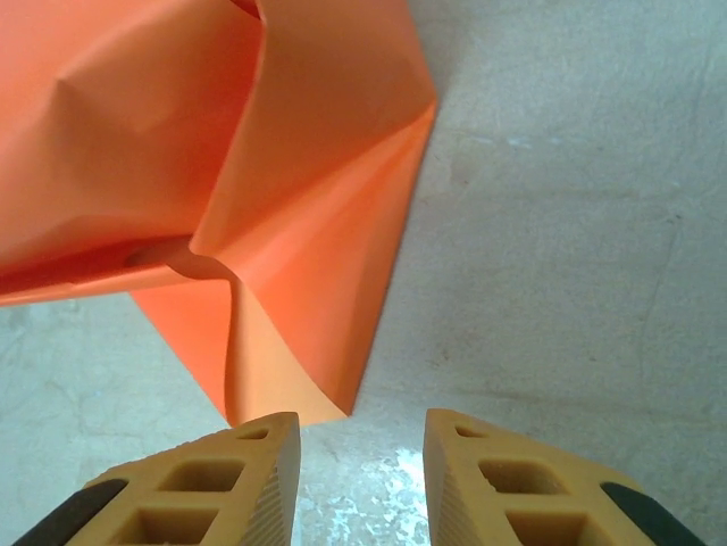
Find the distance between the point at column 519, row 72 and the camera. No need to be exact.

It's about 11 cm away.

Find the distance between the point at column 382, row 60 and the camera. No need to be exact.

It's about 10 cm away.

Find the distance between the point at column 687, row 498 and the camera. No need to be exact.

It's about 9 cm away.

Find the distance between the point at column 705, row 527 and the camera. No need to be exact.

It's about 9 cm away.

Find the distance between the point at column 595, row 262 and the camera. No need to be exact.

It's about 10 cm away.

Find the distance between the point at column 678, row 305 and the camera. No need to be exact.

It's about 9 cm away.

